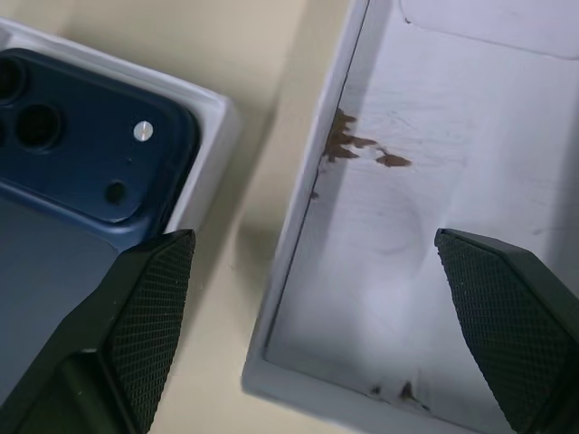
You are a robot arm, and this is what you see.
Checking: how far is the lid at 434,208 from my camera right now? Approximately 0.110 m.
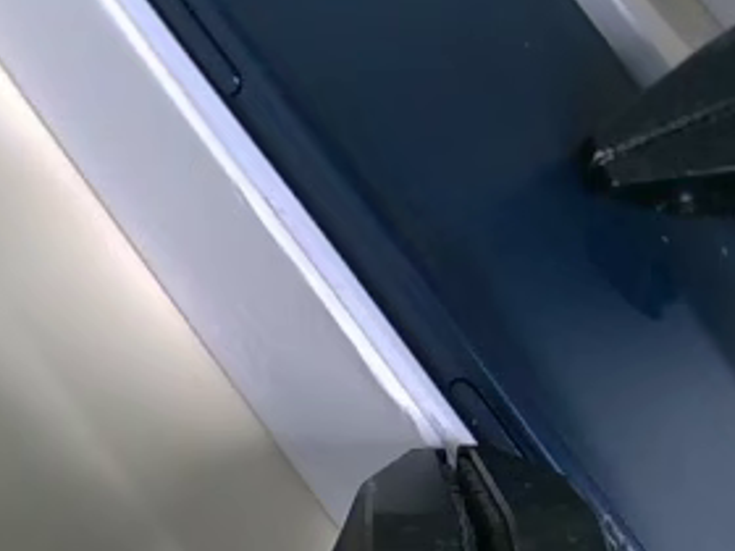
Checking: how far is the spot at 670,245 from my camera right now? Approximately 0.144 m.
